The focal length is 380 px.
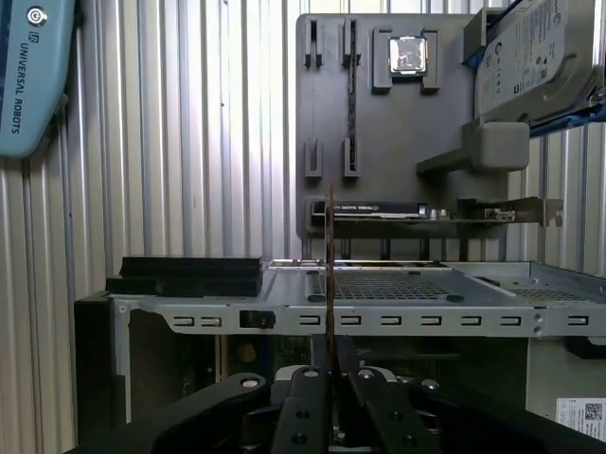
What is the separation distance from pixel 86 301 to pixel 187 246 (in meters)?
0.169

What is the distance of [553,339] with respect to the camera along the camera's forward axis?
0.718 feet

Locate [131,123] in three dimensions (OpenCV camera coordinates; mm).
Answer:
(-169, -105, 364)

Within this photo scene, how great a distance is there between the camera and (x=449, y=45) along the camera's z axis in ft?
1.163

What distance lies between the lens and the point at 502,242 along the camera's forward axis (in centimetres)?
37.3

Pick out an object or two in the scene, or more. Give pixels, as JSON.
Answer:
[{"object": "ram", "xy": [329, 275]}]

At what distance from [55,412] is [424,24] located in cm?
53.3

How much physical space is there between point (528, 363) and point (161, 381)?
0.281m

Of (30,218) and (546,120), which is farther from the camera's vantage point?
(30,218)

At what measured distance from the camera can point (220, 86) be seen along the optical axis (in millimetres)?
363

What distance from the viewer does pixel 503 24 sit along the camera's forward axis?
0.306 meters

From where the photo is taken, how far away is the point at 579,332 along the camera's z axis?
0.672 ft

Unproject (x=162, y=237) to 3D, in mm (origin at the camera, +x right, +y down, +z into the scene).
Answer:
(-140, 7, 370)

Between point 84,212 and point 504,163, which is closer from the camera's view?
point 504,163

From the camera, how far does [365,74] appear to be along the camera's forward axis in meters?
0.355

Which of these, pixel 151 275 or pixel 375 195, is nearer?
pixel 151 275

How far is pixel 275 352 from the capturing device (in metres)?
0.365

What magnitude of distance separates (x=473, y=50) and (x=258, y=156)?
21.9cm
